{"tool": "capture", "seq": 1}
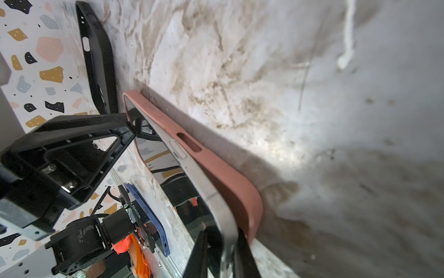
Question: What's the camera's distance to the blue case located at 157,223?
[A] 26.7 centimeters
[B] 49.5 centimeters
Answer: [A]

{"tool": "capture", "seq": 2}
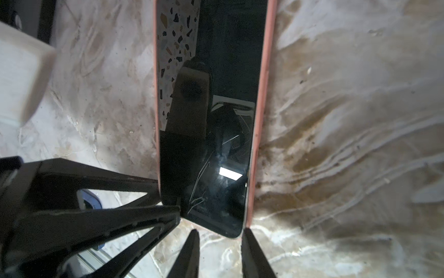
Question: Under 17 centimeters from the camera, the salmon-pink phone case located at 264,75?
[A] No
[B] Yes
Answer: [B]

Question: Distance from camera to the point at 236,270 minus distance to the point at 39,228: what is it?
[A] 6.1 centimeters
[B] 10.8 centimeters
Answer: [A]

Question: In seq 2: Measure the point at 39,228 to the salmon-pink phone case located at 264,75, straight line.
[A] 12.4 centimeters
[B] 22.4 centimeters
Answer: [A]

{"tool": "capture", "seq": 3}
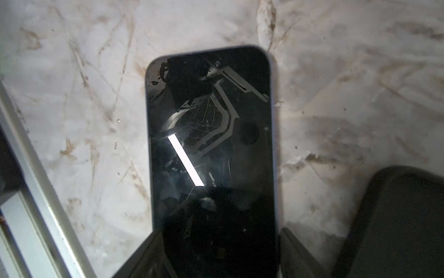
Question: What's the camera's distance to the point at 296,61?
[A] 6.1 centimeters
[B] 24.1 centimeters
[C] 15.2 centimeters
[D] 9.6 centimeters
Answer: [D]

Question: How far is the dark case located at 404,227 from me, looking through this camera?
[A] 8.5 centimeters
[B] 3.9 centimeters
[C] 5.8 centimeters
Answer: [A]

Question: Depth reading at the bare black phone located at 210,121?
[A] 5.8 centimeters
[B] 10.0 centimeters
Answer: [B]

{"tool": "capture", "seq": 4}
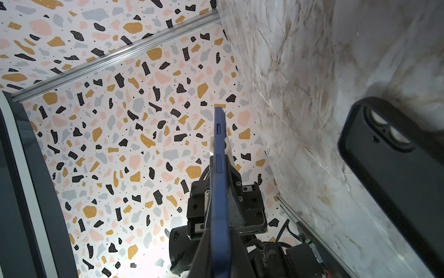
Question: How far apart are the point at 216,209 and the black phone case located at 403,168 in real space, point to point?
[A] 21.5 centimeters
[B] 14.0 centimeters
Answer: [B]

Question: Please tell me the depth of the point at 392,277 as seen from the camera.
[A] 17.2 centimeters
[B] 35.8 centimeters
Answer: [A]

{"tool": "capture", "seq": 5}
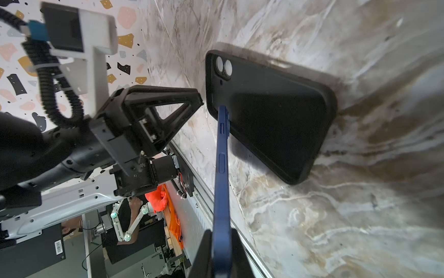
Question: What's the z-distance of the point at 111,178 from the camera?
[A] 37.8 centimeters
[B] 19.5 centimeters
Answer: [A]

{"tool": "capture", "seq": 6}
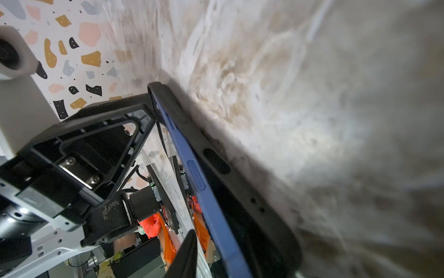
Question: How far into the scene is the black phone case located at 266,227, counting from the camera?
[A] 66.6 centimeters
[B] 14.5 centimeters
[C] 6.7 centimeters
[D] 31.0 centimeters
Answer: [C]

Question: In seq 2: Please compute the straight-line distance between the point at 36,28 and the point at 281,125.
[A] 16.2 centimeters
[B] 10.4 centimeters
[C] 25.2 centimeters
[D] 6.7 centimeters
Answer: [C]

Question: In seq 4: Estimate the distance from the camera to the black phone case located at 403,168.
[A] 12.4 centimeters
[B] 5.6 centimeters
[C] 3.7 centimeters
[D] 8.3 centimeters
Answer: [A]

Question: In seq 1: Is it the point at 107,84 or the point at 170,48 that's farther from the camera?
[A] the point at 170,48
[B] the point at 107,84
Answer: [B]

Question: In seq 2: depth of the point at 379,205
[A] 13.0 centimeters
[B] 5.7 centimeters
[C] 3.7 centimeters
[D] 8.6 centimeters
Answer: [D]

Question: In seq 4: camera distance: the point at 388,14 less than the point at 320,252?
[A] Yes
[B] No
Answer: [A]

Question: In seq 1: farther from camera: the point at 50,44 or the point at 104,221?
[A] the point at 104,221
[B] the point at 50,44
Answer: [B]

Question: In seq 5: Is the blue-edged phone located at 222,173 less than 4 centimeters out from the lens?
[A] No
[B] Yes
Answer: [A]

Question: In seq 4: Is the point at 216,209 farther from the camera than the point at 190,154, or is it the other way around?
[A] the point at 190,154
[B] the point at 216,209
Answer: [A]

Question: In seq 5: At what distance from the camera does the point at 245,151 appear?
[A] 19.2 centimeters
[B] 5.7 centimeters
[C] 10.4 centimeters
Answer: [A]

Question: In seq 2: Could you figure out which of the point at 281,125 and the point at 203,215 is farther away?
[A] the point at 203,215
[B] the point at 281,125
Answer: [A]

